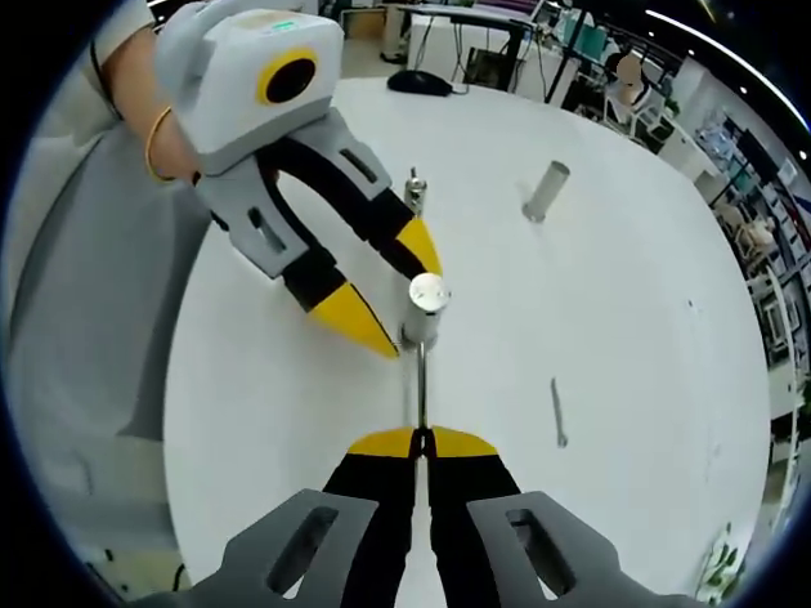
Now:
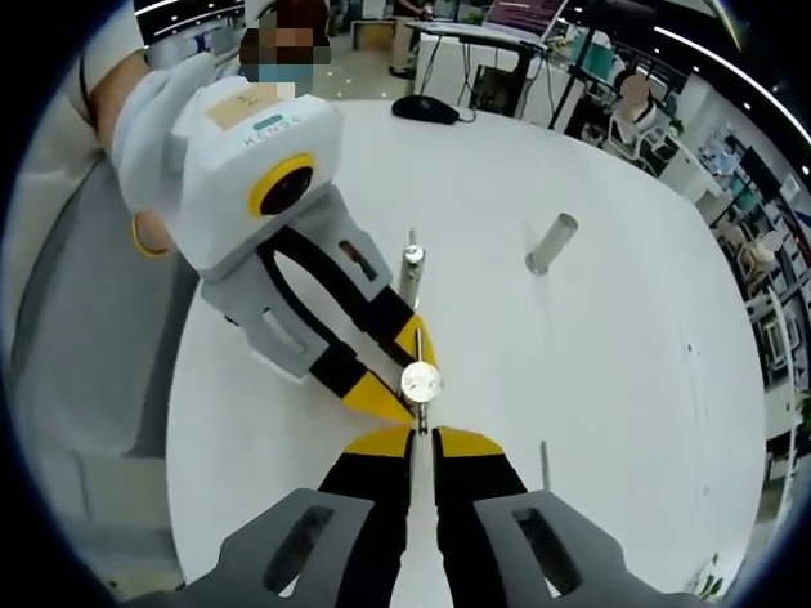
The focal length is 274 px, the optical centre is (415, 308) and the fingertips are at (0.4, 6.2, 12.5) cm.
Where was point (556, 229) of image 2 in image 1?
[549, 175]
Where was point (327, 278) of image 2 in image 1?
[326, 183]
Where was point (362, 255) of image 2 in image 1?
[363, 162]
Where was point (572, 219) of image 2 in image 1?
[564, 166]
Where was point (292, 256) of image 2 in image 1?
[293, 172]
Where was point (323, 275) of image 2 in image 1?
[322, 180]
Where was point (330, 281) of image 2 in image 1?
[328, 185]
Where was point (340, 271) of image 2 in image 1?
[340, 172]
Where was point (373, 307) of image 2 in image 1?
[374, 206]
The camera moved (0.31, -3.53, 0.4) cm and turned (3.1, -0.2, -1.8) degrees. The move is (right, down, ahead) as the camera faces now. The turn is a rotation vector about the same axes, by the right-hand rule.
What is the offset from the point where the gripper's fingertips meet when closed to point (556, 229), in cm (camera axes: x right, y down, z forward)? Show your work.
Same point in image 1: (549, 175)
Lens distortion: too large to triangulate
Depth ~ 19.7 cm
Right of the camera ~ 11.6 cm
Down from the camera ~ -6.5 cm
Offset = (right, down, depth) - fingertips = (11.6, -6.5, 19.7) - (0.4, 6.2, 12.5) = (11.2, -12.7, 7.2) cm
Is that point where the fingertips would close? no
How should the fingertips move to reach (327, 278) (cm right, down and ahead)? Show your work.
Same point in image 1: (326, 183)
Lens distortion: too large to triangulate
Depth ~ 13.8 cm
Right of the camera ~ -4.6 cm
Down from the camera ~ -1.5 cm
Offset = (right, down, depth) - fingertips = (-4.6, -1.5, 13.8) - (0.4, 6.2, 12.5) = (-5.0, -7.7, 1.3) cm
Is that point where the fingertips would close? no
